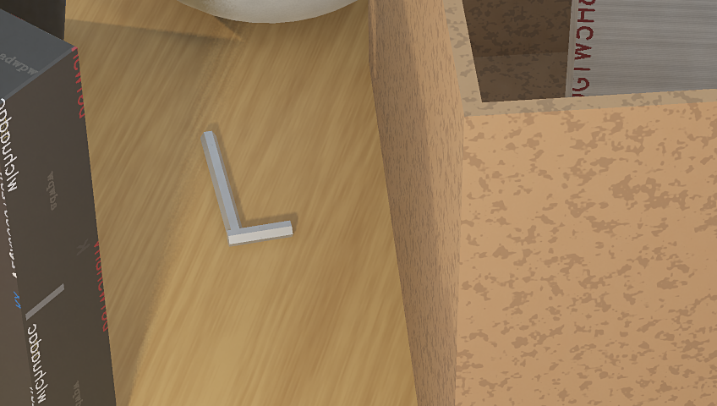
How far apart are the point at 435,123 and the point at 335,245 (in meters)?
0.204

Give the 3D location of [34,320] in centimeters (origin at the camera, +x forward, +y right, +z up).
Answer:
(77.6, -10.7, -3.9)

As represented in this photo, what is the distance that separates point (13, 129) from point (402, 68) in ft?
0.557

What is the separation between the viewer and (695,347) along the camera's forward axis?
71.4 centimetres

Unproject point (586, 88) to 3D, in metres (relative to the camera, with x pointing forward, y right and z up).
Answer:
(0.885, 0.086, 0.043)

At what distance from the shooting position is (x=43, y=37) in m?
0.735

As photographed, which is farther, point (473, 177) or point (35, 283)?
point (35, 283)

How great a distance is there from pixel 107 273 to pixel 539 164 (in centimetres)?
30.0

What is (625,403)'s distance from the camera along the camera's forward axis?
72.8 centimetres

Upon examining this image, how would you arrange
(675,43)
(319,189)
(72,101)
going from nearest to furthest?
(72,101), (675,43), (319,189)

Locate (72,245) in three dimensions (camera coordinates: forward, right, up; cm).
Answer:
(77.6, -9.4, -1.4)

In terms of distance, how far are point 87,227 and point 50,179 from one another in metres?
0.034

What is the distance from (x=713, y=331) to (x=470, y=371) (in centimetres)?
7.4

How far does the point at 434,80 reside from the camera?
28.53 inches

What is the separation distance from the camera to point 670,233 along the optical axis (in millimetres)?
681

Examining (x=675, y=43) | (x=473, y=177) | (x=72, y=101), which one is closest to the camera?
(x=473, y=177)

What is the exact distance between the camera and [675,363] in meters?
0.718

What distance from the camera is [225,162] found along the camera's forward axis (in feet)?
3.165

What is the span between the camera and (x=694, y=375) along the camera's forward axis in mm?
722

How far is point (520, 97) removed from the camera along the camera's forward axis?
990 mm

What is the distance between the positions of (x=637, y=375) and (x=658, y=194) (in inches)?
2.93

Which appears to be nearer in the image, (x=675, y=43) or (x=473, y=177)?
(x=473, y=177)
